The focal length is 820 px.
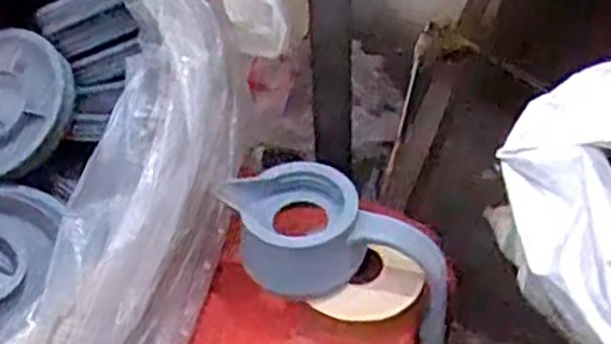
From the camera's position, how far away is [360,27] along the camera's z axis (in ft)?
4.696

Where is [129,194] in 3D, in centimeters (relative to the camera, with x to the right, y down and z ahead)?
(-12.2, 1.6, 56.5)

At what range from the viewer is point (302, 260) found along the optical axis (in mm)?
587

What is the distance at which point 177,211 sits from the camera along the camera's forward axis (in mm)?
564

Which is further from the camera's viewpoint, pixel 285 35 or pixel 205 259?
pixel 285 35

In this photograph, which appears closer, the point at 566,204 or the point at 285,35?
the point at 566,204

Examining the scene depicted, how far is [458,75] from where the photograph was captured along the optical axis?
4.127 ft

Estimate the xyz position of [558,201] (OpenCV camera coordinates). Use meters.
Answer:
(0.213, 0.025, 0.691)

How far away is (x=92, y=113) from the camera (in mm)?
711

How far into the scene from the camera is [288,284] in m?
0.591

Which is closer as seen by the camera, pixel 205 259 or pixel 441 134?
pixel 205 259

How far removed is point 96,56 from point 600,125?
16.83 inches

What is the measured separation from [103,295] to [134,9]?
0.728 ft

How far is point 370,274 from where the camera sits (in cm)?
61.5

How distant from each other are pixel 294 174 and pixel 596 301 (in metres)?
0.246

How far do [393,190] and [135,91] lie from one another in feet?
2.447

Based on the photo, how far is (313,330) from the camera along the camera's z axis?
0.614 m

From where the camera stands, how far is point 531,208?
0.694 meters

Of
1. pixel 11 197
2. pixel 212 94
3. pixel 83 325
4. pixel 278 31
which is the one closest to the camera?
pixel 83 325

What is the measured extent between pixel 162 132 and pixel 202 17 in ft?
0.321

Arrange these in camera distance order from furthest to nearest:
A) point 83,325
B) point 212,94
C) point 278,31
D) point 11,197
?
point 278,31, point 11,197, point 212,94, point 83,325

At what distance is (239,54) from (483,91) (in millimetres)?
382

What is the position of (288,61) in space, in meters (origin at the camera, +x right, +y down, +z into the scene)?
(-0.026, -0.170, 1.248)
